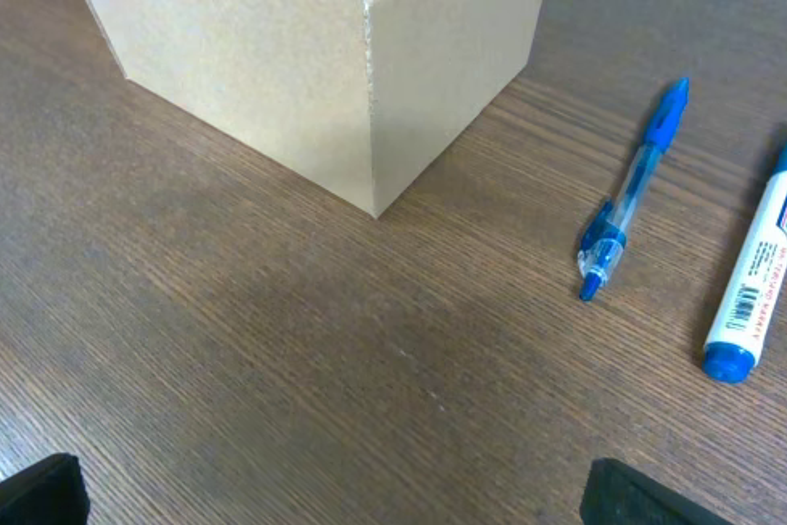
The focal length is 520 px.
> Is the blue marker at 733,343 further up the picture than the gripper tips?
yes
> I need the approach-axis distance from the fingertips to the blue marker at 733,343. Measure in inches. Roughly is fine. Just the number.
3
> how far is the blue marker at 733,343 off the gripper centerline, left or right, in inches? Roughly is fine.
right 5
